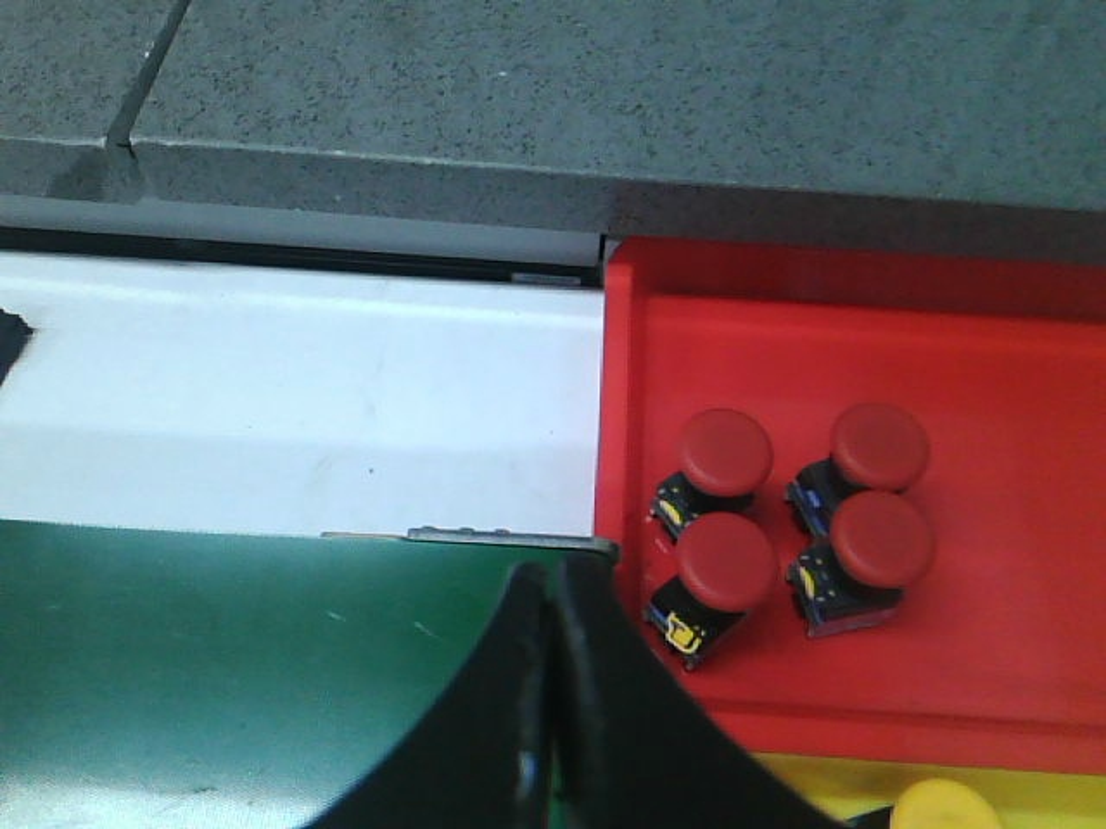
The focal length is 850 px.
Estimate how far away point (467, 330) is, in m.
0.454
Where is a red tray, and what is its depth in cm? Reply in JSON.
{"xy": [985, 674], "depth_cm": 36.2}
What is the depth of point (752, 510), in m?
0.400
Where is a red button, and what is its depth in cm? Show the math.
Location: (728, 560)
Endpoints: (689, 525), (762, 598)
Apparent span = √((762 - 689)² + (598 - 525)²) = 103 px
Physical span ≈ 3.6 cm
Depth = focal length · physical span / apparent span = 850 · 3.6 / 103 = 29.7 cm
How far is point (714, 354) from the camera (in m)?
0.445
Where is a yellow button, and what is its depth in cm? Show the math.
Location: (935, 803)
Endpoints: (896, 803), (987, 803)
Apparent span = 987 - 896 = 91 px
Physical span ≈ 2.8 cm
Depth = focal length · physical span / apparent span = 850 · 2.8 / 91 = 26.2 cm
